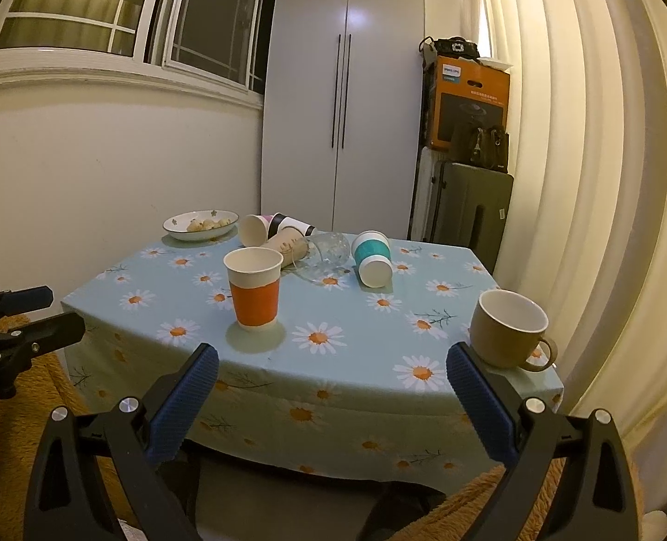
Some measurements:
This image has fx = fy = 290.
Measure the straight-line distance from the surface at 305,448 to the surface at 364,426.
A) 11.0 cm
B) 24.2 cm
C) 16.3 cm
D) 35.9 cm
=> A
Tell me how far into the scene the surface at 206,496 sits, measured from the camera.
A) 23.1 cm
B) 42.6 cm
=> B
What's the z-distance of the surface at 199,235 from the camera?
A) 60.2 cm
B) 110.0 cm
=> A
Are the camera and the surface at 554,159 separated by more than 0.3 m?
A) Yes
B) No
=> A
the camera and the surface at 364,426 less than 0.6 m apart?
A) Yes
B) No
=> A
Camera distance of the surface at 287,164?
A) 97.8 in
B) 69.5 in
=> B
